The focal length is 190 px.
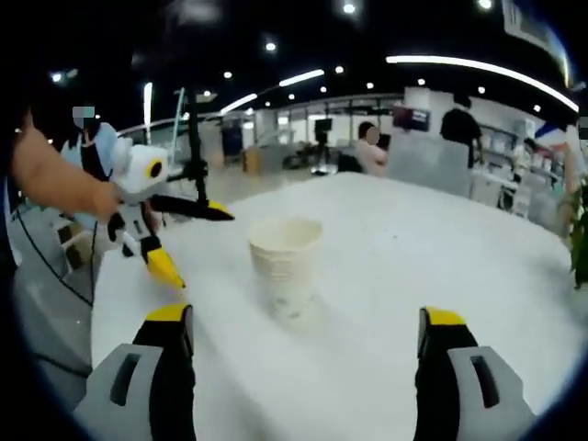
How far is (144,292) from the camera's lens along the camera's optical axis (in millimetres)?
235

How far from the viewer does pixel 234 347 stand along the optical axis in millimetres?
176

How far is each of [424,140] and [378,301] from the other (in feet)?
3.03

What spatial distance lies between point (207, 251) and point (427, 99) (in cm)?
531.4

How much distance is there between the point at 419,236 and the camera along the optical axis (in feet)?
1.28

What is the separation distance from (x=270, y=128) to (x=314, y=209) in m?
5.52

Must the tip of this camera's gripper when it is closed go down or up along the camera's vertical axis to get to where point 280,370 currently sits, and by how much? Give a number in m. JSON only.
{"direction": "down", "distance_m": 0.092}

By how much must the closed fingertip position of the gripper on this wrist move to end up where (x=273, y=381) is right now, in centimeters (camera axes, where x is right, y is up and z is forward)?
(-4.0, -9.8, 1.4)

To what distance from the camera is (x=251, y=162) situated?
5.17 m

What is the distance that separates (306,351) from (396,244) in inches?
11.07

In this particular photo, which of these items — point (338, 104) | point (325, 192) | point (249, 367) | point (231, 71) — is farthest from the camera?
point (338, 104)

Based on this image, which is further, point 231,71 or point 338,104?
point 338,104

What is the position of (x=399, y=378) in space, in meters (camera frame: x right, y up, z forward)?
(0.096, -0.154, 0.131)

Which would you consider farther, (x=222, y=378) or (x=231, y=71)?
(x=231, y=71)

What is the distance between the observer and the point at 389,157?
93.7 cm

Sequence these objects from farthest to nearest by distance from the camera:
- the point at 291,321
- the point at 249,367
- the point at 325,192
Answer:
the point at 325,192 > the point at 291,321 > the point at 249,367

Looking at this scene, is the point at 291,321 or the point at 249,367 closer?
the point at 249,367

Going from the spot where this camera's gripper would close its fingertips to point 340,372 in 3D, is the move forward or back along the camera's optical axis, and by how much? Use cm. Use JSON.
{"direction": "forward", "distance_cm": 2.1}

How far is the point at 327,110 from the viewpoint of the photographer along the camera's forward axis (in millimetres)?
5006

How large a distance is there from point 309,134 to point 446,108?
3.91m

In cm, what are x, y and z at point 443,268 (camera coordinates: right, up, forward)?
(25.1, -8.1, 27.8)

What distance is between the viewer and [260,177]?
497.6 centimetres

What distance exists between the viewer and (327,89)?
15.451ft

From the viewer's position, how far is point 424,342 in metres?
0.07

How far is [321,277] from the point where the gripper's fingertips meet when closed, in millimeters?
168

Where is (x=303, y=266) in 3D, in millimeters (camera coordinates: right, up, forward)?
(0, -38, 170)

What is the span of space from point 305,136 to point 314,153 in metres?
0.61
